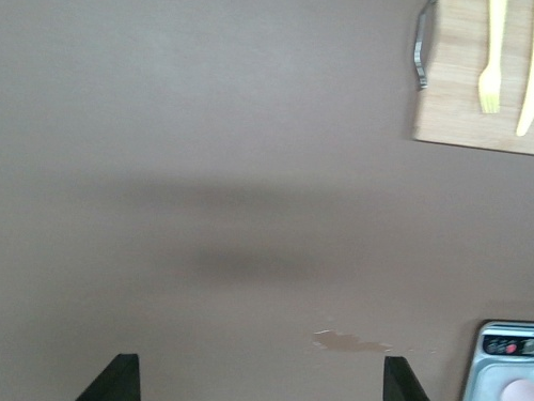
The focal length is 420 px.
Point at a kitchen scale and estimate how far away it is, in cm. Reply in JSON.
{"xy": [513, 351], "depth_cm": 58.3}
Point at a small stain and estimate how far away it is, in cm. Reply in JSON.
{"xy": [330, 340], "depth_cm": 56.1}
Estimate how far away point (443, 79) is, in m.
0.493
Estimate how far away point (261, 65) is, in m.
0.469
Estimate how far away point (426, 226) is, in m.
0.543
